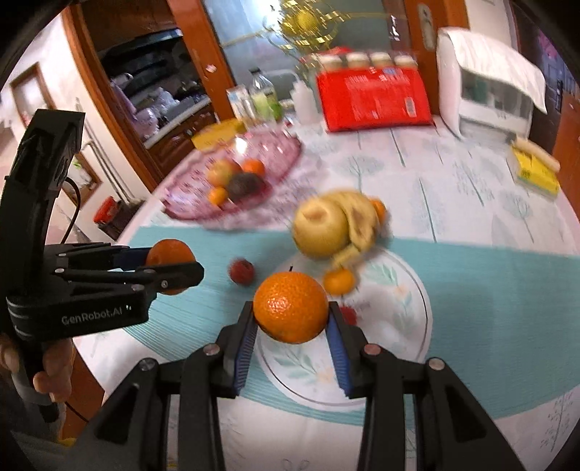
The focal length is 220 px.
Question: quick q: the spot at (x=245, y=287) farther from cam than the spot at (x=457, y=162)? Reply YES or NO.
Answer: NO

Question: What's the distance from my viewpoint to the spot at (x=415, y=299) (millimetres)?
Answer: Close to 216 mm.

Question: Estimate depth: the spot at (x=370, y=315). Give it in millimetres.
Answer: The depth is 222 mm.

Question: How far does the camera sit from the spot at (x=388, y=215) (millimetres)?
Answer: Around 297 mm.

